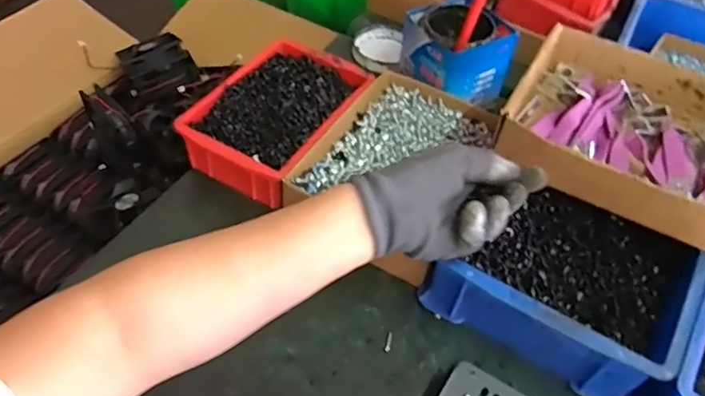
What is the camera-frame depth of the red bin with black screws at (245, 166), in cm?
61.7
